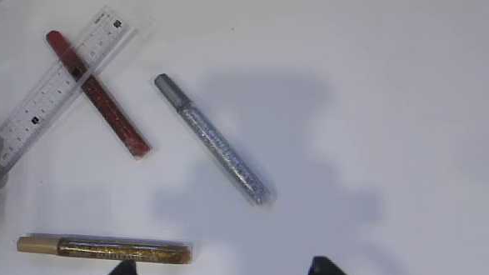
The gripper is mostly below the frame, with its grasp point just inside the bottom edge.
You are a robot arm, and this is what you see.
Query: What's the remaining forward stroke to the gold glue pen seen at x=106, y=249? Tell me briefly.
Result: Estimated 15.6cm.
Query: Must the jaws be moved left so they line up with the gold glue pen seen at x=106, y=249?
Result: yes
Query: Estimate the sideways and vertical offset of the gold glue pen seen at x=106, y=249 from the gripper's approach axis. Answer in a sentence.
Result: Go 8.1cm left and 9.4cm down.
